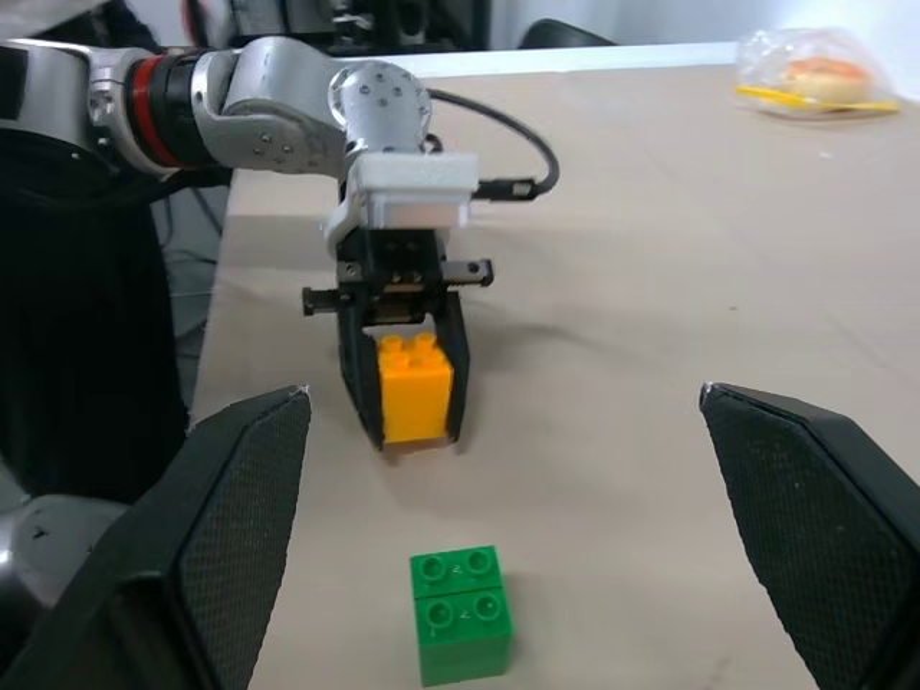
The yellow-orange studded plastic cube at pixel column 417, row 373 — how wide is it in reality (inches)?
1.2 in
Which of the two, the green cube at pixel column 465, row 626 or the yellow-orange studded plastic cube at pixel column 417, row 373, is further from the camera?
The yellow-orange studded plastic cube
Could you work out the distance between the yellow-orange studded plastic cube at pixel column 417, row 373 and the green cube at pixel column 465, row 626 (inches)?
4.0 in
